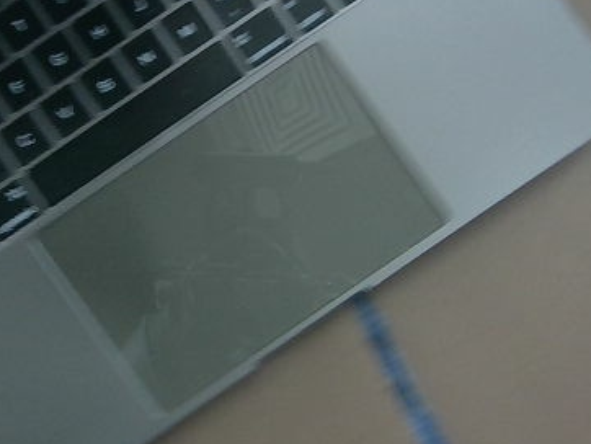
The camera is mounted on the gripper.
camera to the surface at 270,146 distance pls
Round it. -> 29 cm.
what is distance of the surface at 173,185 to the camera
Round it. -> 29 cm.
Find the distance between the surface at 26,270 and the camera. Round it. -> 28 cm.
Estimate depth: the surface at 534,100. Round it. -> 30 cm.
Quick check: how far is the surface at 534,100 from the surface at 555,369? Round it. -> 10 cm.
